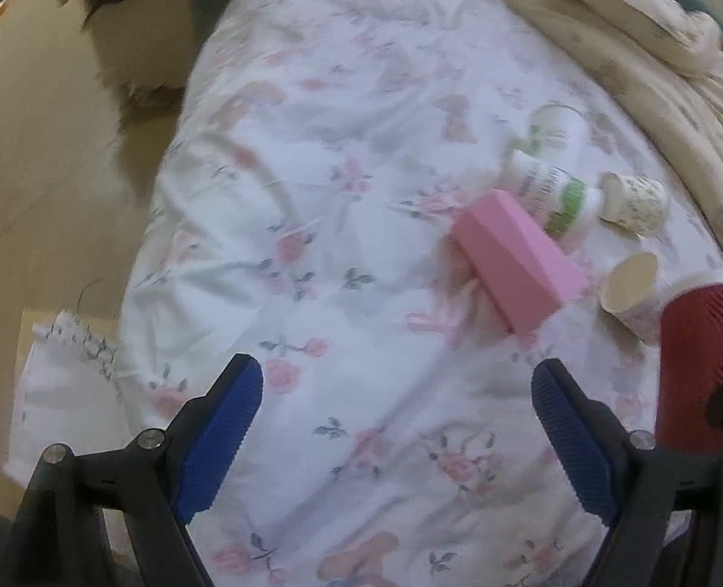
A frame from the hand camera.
Question: I want the one farther from the camera, the point at 263,441 or the point at 178,6.
Answer: point at 178,6

Question: Need depth of the point at 627,19 from the camera. (Unit: inches)
Answer: 14.4

Question: Taking depth into account, what's the distance between the point at 266,219 and the point at 612,71? (Unit: inches)
Answer: 21.7

Question: What depth would a depth sensor at the camera report for the point at 591,0? (Unit: inches)
Answer: 14.6

Question: Depth reading at the point at 266,219? (Unit: inches)
Answer: 9.2

Question: camera to the point at 612,71 distance pls
(Unit: inches)
Answer: 16.1

